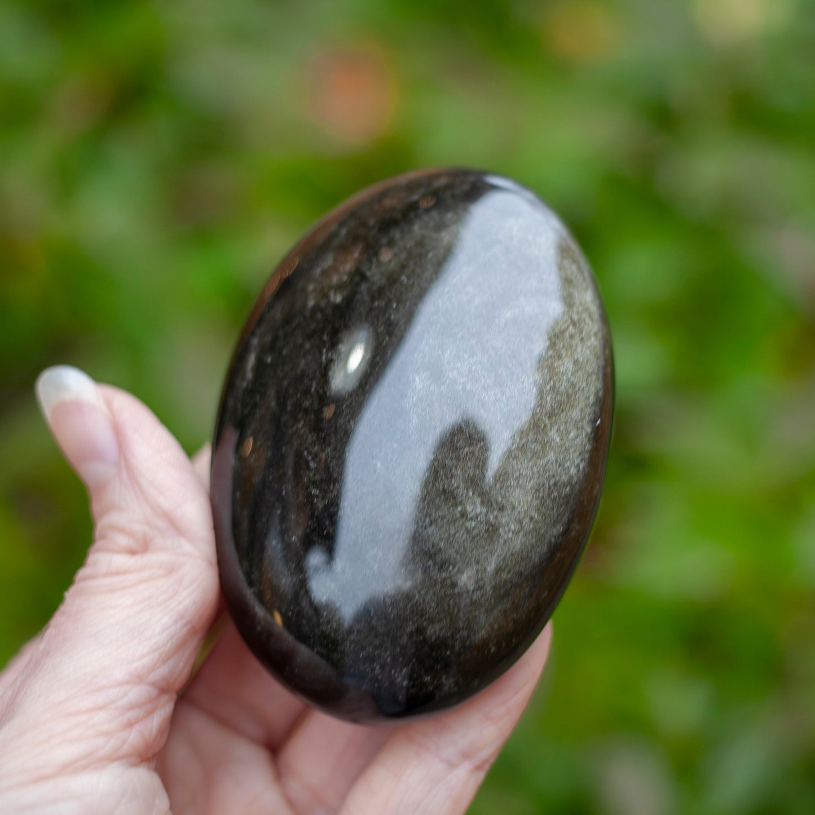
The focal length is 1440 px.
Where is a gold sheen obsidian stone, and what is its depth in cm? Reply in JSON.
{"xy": [412, 443], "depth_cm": 22.3}
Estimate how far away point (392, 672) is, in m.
0.222
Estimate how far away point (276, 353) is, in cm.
23.5
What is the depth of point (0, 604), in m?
0.320
